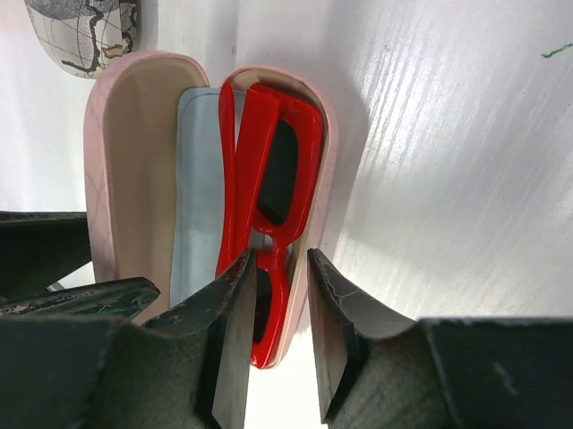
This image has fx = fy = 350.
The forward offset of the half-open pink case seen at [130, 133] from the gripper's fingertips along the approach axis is 1.8 cm.
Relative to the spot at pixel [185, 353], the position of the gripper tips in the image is higher.
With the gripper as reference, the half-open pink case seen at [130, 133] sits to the left.
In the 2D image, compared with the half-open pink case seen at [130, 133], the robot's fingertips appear lower.
